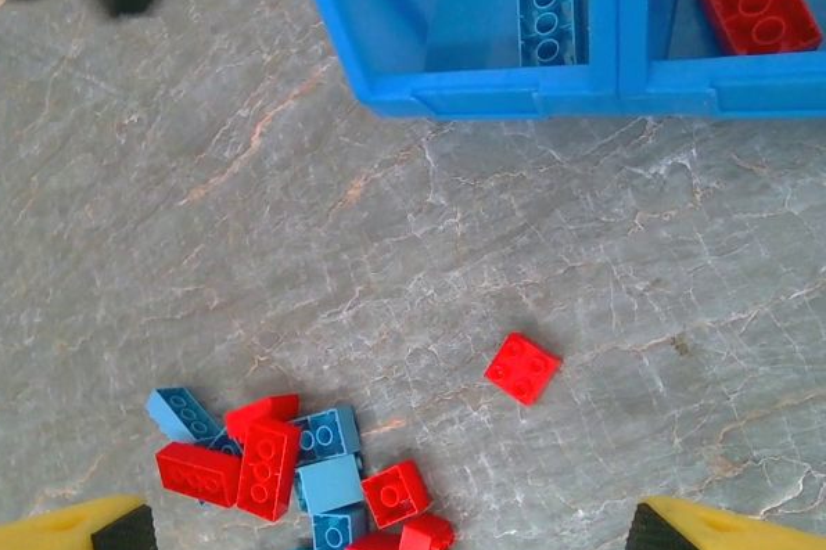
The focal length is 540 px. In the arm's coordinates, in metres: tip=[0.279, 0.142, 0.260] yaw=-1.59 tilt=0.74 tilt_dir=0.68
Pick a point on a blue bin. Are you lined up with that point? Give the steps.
Blue bin: at (494, 93)
Where the gripper would land, going straight down: (608, 411)
Error right in the picture ≈ -0.043 m
Error up in the picture ≈ 0.173 m
Picture right, in the arm's axes = (cos(yaw), sin(yaw)) = (cos(-1.59), sin(-1.59)) = (-0.019, -1.000)
Picture up, in the arm's axes = (-sin(yaw), cos(yaw)) = (1.000, -0.019)
Move = error right * picture right + error up * picture up = -0.043 * (-0.019, -1.000) + 0.173 * (1.000, -0.019) = (0.174, 0.040) m
Goal = tip + move = (0.279, 0.142) + (0.174, 0.040) = (0.453, 0.182) m
Length of the move = sqrt(0.174^2 + 0.040^2) = 0.179 m
Lined up (within 0.02 m)? 0.179 >= 0.02, so no
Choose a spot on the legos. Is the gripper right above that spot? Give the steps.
Legos: at (268, 467)
Where the gripper would land, going straight down: (608, 411)
Error right in the picture ≈ -0.215 m
Error up in the picture ≈ -0.043 m
Picture right, in the arm's axes = (cos(yaw), sin(yaw)) = (cos(-1.59), sin(-1.59)) = (-0.019, -1.000)
Picture up, in the arm's axes = (-sin(yaw), cos(yaw)) = (1.000, -0.019)
Move = error right * picture right + error up * picture up = -0.215 * (-0.019, -1.000) + (-0.043) * (1.000, -0.019) = (-0.039, 0.216) m
Goal = tip + move = (0.279, 0.142) + (-0.039, 0.216) = (0.240, 0.358) m
Length of the move = sqrt((-0.039)^2 + 0.216^2) = 0.219 m
Lined up (within 0.02 m)? 0.219 >= 0.02, so no
